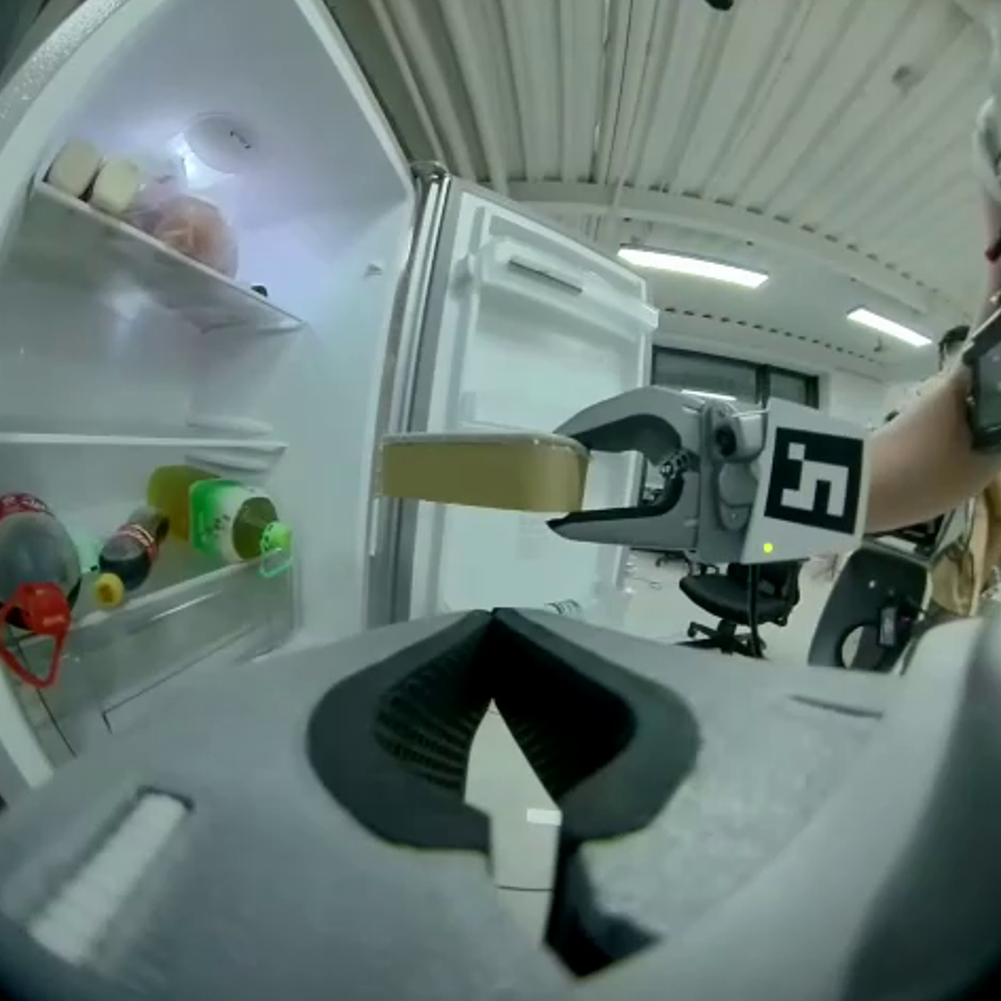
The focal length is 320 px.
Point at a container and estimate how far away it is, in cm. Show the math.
Position in the image: (477, 470)
Endpoints: (480, 506), (485, 430)
Apparent span = √((485 − 480)² + (506 − 430)²) = 76 px
Actual span ≈ 4.6 cm
Distance from the camera = focal length × actual span / apparent span = 320 × 4.6 / 76 = 19.4 cm
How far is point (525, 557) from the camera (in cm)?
53.0
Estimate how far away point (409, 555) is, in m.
0.433
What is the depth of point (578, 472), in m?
0.204
